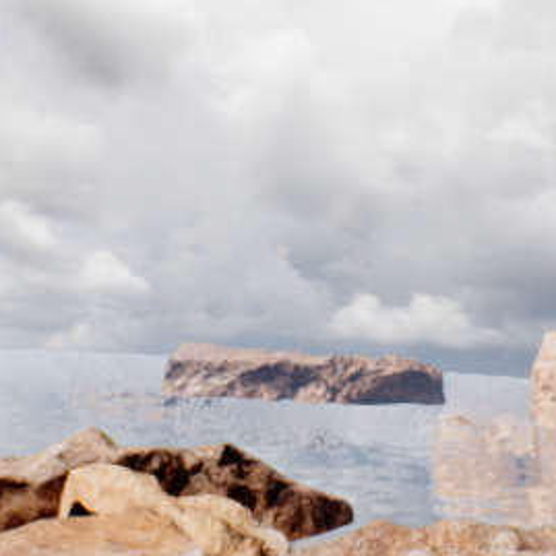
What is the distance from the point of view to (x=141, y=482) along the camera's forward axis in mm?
55416

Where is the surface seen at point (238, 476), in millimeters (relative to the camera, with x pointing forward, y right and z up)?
(74696, -3677, -21059)

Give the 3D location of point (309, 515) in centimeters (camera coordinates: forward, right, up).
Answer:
(7838, 405, -2654)

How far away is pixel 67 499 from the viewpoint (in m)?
59.1

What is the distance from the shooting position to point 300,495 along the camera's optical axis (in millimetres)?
79278

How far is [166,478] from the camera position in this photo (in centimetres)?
6903

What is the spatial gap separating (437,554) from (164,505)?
2270 centimetres

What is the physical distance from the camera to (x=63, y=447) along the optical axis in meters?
68.3

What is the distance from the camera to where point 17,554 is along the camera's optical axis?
41988mm

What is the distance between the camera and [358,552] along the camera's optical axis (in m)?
48.4

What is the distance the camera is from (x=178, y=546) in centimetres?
4468

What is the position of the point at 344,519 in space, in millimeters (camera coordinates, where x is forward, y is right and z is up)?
(82391, 8435, -28499)

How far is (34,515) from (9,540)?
13.4m

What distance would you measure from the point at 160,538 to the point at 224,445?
97.9 ft

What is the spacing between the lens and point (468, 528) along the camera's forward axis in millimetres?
52556
